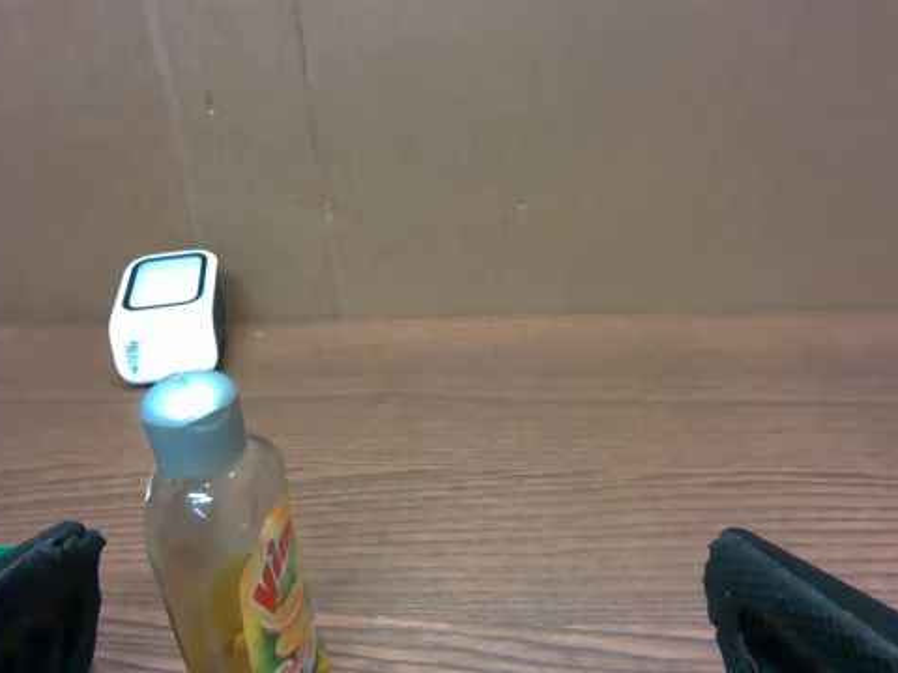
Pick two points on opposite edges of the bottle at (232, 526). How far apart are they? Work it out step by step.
True span ~ 4.9 cm
Opposite edges: (146, 546), (290, 514)
Span in the image = sqrt((290 - 146)**2 + (546 - 514)**2) = 148 px
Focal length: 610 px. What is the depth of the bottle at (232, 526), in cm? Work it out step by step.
Distance = focal length * true span / span in the image = 610 * 4.9 / 148 = 20.2 cm
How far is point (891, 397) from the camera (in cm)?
45.2
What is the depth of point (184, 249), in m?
0.652
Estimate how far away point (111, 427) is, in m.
0.492
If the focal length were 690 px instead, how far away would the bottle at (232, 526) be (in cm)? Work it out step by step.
Distance = focal length * true span / span in the image = 690 * 4.9 / 148 = 22.8 cm
